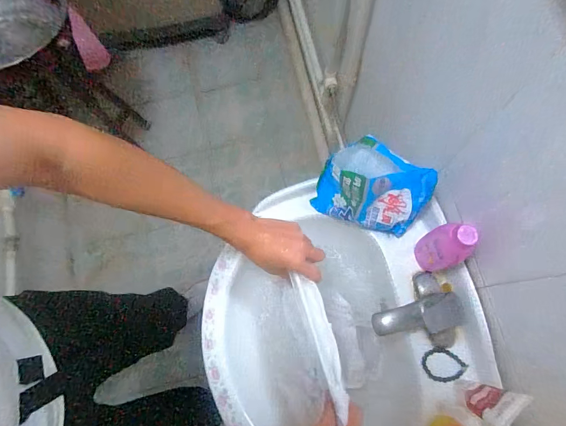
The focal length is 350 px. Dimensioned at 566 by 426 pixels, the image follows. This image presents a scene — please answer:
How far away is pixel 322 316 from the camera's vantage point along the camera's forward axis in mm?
515

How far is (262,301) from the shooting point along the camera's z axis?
68.5 cm

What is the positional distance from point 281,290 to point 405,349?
25.4 cm

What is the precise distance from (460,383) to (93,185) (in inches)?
23.47

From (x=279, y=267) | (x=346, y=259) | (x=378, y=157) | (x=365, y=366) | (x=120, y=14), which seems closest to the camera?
(x=279, y=267)

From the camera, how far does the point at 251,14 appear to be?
60.50 inches

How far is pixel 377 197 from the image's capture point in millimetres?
558

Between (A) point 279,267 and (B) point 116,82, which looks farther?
(B) point 116,82

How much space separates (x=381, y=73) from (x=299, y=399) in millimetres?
977

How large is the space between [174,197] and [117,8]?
4.440ft

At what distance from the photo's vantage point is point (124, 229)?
147.9 cm

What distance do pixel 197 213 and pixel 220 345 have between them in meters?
0.301

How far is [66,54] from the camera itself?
1.076 m

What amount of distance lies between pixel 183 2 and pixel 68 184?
1.397 m

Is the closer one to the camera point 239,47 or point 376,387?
point 376,387

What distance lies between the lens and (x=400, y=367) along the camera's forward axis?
0.609 metres

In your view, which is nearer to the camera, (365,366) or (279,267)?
(279,267)

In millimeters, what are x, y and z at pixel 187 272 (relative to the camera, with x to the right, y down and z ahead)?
(-379, 243, 1416)

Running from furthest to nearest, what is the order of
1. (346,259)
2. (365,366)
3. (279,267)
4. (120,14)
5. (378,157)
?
1. (120,14)
2. (346,259)
3. (365,366)
4. (378,157)
5. (279,267)

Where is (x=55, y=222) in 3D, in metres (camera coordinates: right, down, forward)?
(-0.884, 0.042, 1.423)

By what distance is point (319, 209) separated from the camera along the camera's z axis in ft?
2.129

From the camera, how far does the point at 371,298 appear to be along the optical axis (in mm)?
685

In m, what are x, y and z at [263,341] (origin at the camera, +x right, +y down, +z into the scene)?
(-0.036, 0.252, 0.677)
